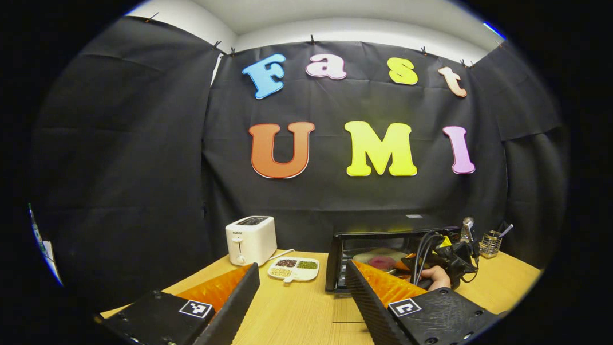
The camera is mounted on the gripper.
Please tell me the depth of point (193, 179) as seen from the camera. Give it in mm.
~736 millimeters
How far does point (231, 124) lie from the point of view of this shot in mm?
~858 millimeters
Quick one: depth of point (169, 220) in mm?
~585 millimeters
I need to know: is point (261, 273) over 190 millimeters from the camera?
Yes
